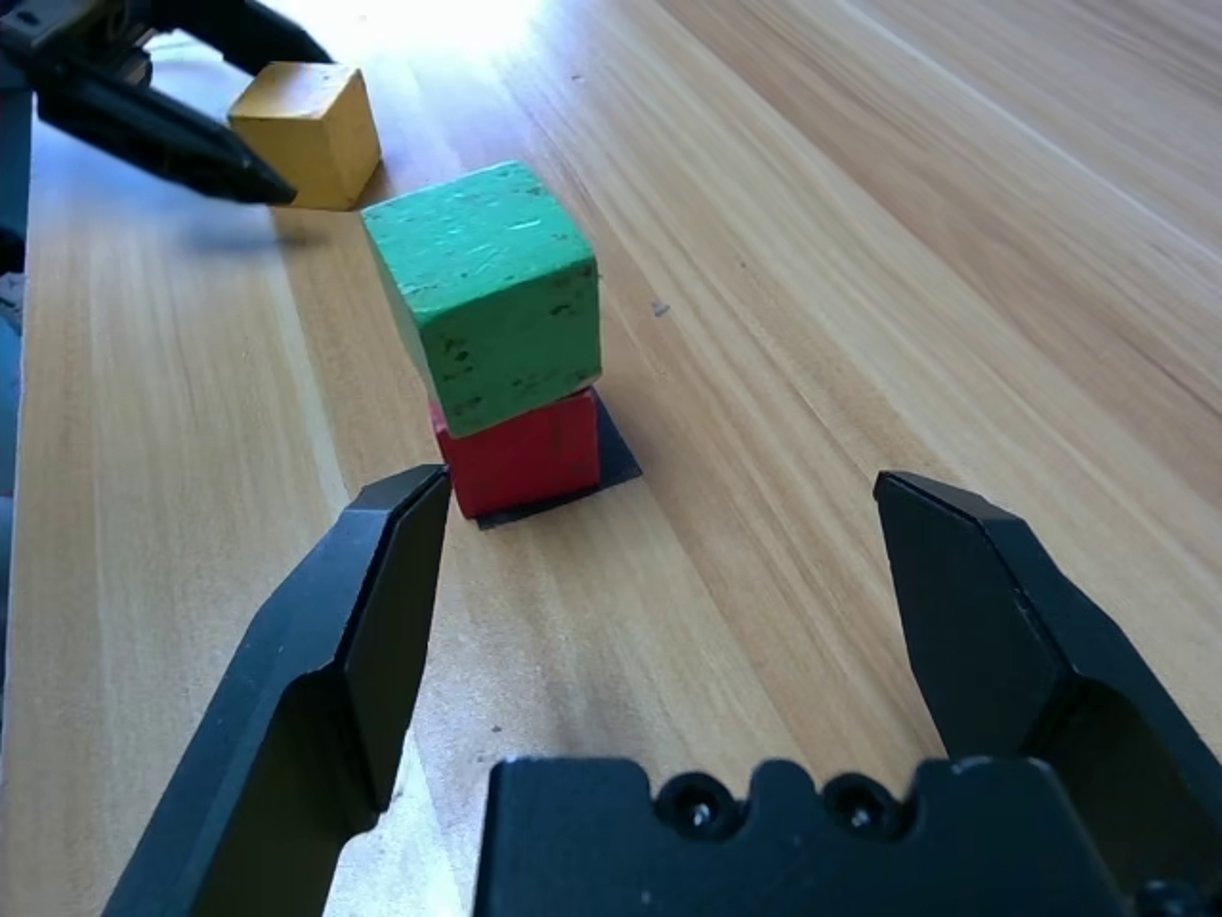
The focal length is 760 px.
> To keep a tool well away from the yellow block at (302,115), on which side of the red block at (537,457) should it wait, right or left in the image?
Right
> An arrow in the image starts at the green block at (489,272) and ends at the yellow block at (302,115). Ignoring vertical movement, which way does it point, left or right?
Left
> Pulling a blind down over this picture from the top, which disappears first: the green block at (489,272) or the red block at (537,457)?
The green block
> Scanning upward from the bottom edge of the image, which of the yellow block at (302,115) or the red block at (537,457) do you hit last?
The yellow block
